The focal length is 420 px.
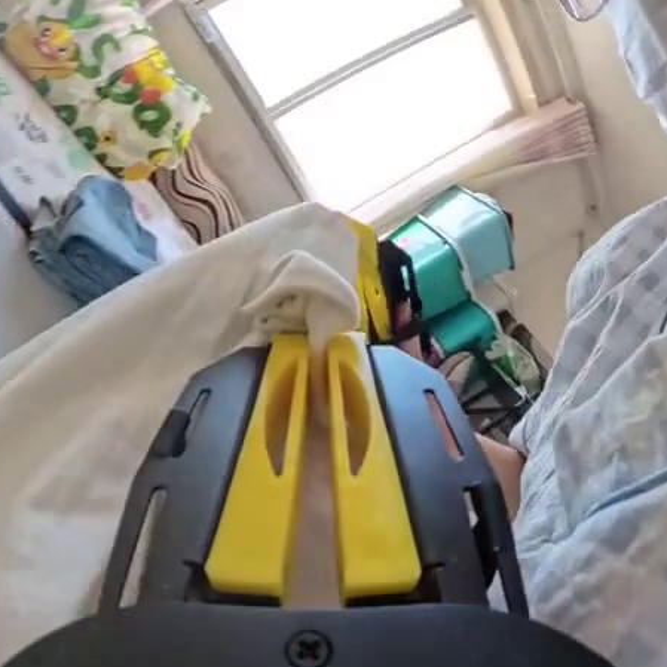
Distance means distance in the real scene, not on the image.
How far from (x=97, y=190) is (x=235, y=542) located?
1.002 m

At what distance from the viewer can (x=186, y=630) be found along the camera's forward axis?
0.047 m

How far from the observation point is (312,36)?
207.6cm

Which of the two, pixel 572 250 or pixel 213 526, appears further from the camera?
pixel 572 250

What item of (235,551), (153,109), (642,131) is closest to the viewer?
(235,551)

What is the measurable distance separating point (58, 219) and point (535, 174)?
284.0 cm

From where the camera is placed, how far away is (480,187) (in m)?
2.449

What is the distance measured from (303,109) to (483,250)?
1.335 metres

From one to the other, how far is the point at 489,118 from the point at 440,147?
0.444 m

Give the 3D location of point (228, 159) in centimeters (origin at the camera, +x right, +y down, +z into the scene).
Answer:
(-58.3, -96.2, 214.7)

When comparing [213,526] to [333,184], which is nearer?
[213,526]

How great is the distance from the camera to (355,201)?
8.612ft

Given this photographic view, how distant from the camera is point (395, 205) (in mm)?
2308

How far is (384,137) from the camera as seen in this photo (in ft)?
8.075

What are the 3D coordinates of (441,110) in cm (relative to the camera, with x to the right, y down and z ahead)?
(71.9, -145.6, 245.4)

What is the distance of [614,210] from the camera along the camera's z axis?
2.761 meters

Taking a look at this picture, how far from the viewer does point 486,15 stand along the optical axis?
7.115ft

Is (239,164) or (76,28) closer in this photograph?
(76,28)

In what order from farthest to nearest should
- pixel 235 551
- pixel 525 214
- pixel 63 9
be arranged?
pixel 525 214 > pixel 63 9 > pixel 235 551

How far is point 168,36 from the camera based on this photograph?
170.0 centimetres

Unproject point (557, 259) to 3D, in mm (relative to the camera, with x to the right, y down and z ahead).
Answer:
(1695, -551, 2856)

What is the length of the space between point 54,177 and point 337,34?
195.2 centimetres

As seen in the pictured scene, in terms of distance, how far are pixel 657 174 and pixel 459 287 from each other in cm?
158.9
